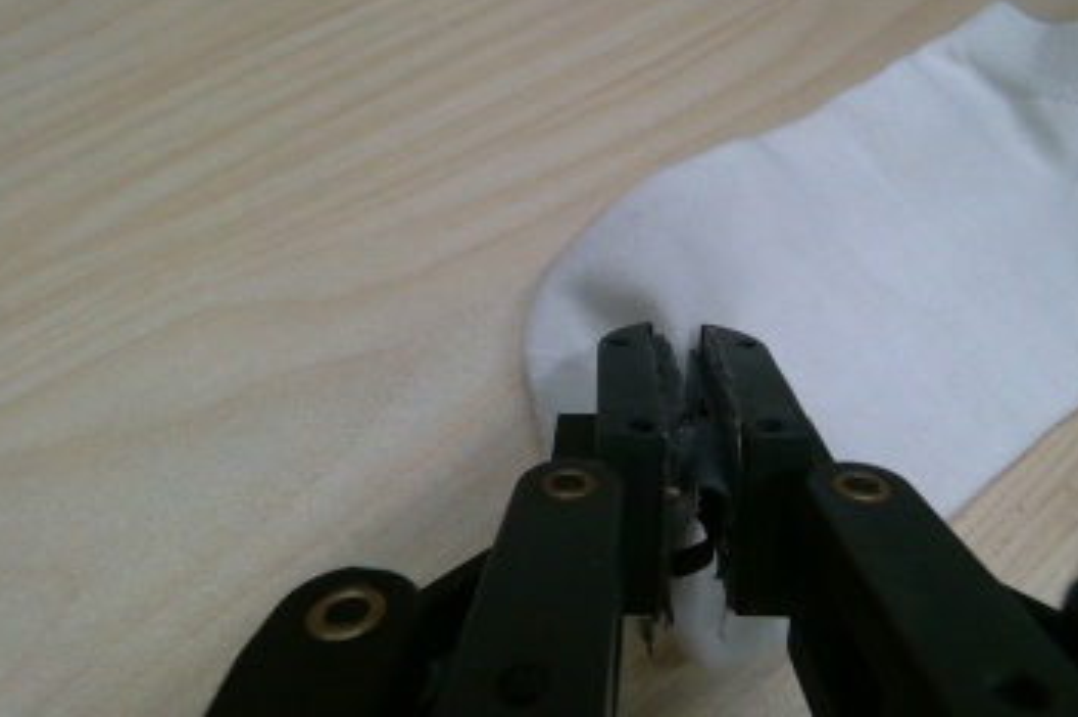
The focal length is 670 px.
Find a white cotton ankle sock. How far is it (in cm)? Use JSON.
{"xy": [944, 237], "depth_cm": 13.2}
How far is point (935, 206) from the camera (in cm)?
13.6
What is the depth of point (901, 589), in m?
0.056
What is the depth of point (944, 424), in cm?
12.4
